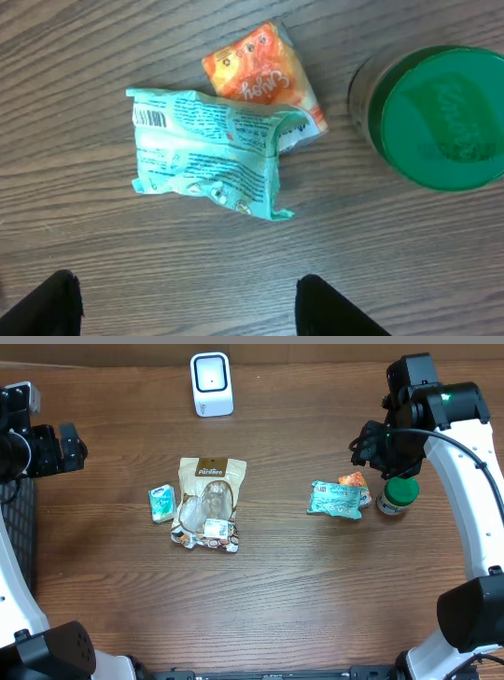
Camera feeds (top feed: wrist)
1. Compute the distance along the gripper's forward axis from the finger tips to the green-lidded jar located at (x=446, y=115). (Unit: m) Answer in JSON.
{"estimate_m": 0.096}
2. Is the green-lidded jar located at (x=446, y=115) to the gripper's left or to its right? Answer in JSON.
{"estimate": "right"}
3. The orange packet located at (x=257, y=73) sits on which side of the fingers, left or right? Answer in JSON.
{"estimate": "right"}
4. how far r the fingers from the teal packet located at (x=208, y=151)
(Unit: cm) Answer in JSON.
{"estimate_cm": 16.0}
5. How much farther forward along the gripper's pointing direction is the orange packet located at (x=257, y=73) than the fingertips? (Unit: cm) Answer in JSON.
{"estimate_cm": 16.6}
